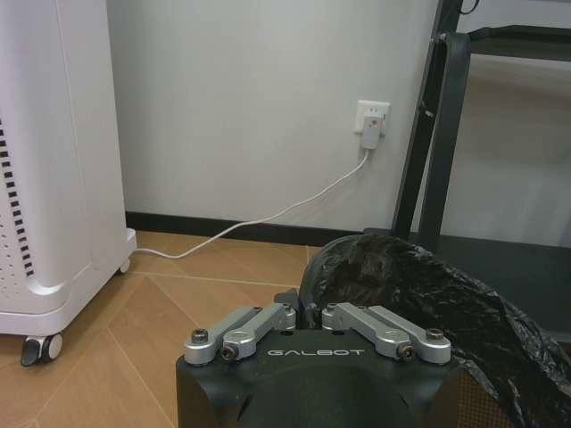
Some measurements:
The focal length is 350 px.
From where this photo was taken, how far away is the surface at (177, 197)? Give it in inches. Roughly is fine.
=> 41 in
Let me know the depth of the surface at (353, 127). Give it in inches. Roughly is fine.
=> 37 in
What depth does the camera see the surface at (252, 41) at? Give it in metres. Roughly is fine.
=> 0.87 m
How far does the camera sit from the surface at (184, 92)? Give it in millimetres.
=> 921 mm
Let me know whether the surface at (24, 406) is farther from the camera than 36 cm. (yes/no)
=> yes
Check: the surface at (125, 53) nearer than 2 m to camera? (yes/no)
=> yes
